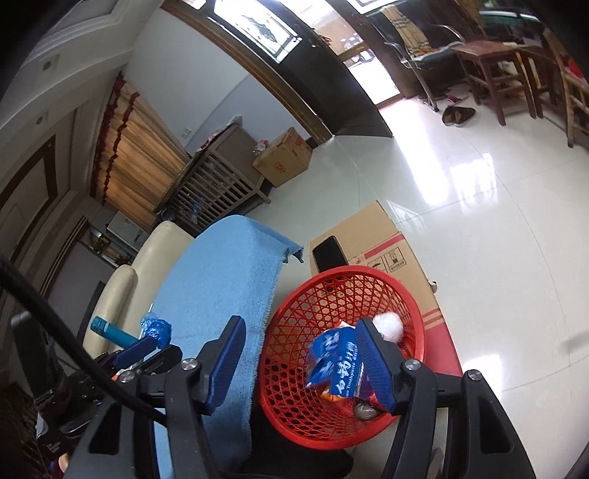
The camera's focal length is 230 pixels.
Give me the range from the camera to the spot at pixel x=454, y=195. Answer in meters. No need to be exact.
Answer: ~0.83 metres
How far into the scene is the spot at pixel x=282, y=225, counting from the camera (meters)? No need to be exact.
Answer: ~1.74 metres
Can you measure the spot at pixel x=413, y=279 to the spot at pixel x=282, y=225 (meters)? No need to be exact.
Answer: ~1.44 metres
Which lies at a shorter distance from the camera: the spot at pixel x=144, y=135 or the spot at pixel x=110, y=213?
Answer: The spot at pixel x=144, y=135
